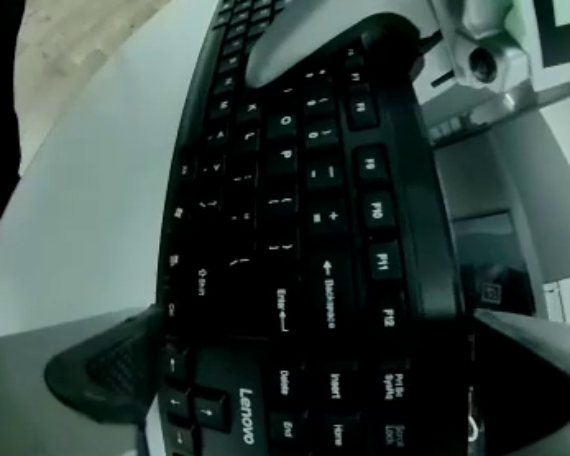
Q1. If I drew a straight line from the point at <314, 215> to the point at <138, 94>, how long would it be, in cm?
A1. 13.9cm

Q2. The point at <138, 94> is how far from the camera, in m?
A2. 0.136m

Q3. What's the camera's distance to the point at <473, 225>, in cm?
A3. 41.1cm

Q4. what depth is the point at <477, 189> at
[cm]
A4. 42.9cm

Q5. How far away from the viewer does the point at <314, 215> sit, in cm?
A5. 10.1cm

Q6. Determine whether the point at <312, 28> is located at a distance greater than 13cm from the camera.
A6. no

